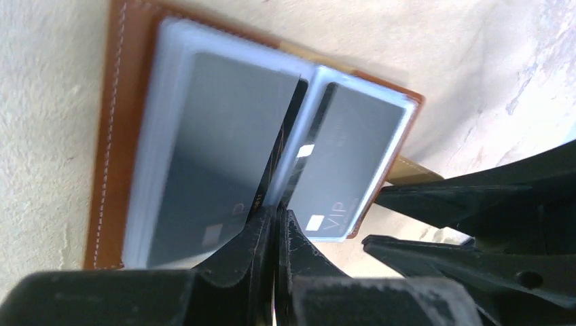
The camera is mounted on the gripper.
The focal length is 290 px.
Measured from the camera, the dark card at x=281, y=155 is 5.1 in away.
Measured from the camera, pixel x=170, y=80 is 3.6 in away.
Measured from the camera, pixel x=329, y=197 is 6.2 in away.
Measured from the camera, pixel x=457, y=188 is 6.9 in away.
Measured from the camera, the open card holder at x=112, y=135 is 3.7 in away.
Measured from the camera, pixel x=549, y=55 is 11.9 in away.
